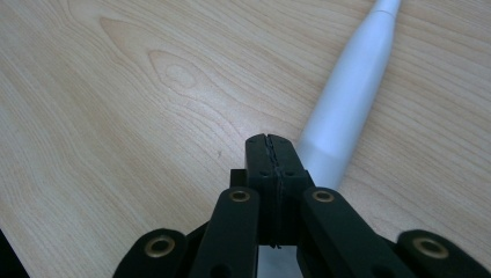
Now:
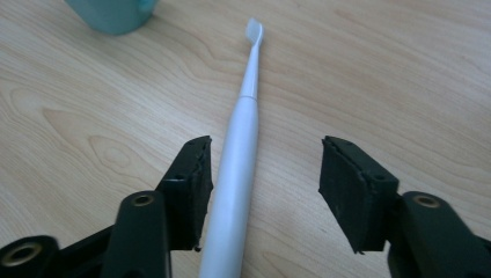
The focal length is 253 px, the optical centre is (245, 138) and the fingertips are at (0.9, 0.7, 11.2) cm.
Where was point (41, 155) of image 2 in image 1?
[92, 66]
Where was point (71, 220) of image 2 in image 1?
[119, 141]
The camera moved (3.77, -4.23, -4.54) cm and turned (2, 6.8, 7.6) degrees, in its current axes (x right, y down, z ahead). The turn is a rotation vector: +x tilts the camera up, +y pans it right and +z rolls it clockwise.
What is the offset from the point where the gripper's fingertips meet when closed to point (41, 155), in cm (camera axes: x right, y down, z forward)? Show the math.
Match in image 1: (92, 66)
Lens distortion: small
With the camera's turn undone = (92, 66) rotated by (-2, -6.8, -7.6) degrees = (41, 94)
Shift in y = 94 − 155 = -61 px
Pixels from centre = 94 − 138 = -44 px
Depth = (focal length × move down − pixels from centre × move ahead) / shift = (253 × (-4.23) − (-44) × (-4.54)) / (-61) = (-1070.19 − 199.76) / (-61) = -1269.95 / (-61) = 20.8 cm
Right of the camera ≈ -17.0 cm
Down from the camera ≈ 1.4 cm
Offset = (right, down, depth) − fingertips = (-17.0, 1.4, 20.8) − (0.9, 0.7, 11.2) = (-17.9, 0.7, 9.6) cm
Would the fingertips close on that exact spot? no
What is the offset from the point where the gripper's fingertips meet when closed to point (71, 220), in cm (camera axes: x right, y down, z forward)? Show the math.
Match in image 1: (119, 141)
Lens distortion: small
With the camera's turn undone = (119, 141) rotated by (-2, -6.8, -7.6) degrees = (81, 170)
Shift in y = 170 − 220 = -50 px
Pixels from centre = 170 − 138 = 32 px
Depth = (focal length × move down − pixels from centre × move ahead) / shift = (253 × (-4.23) − 32 × (-4.54)) / (-50) = (-1070.19 − (-145.28)) / (-50) = -924.91 / (-50) = 18.5 cm
Right of the camera ≈ -12.9 cm
Down from the camera ≈ 6.1 cm
Offset = (right, down, depth) − fingertips = (-12.9, 6.1, 18.5) − (0.9, 0.7, 11.2) = (-13.8, 5.4, 7.3) cm
Would the fingertips close on that exact spot? no
